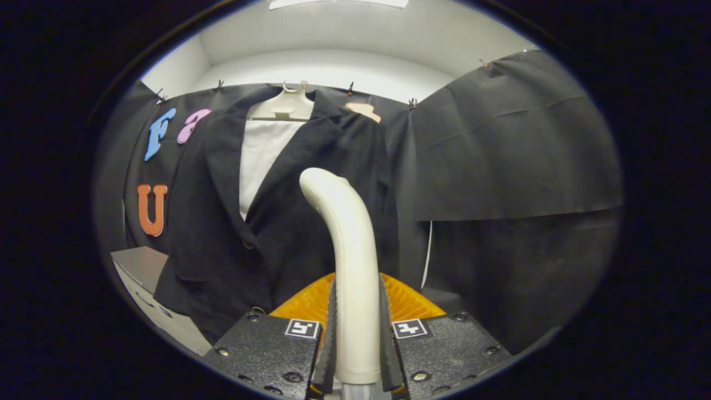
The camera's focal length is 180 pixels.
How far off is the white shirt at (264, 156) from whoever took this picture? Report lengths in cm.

25.5

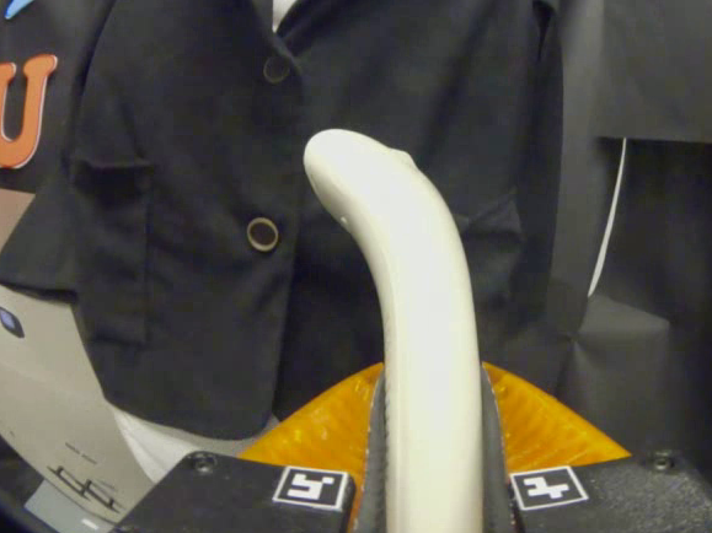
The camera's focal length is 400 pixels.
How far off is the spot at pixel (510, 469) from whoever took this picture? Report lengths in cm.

7.7

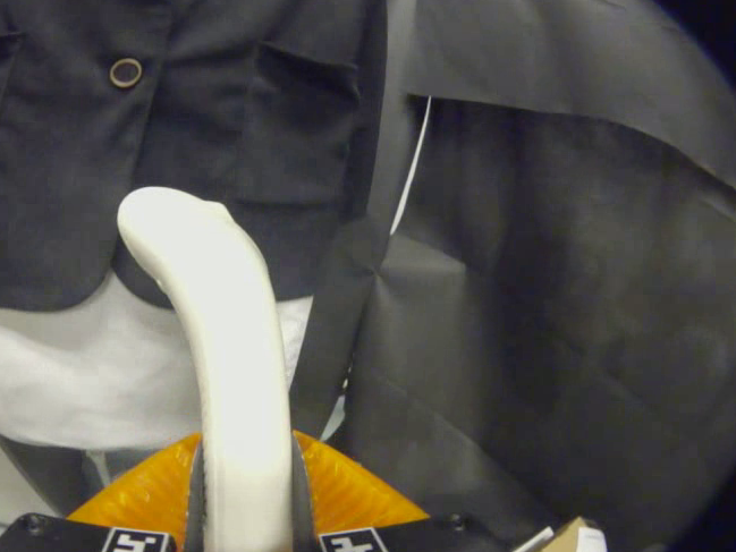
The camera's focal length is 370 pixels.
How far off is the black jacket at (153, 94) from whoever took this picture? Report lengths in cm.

18.3

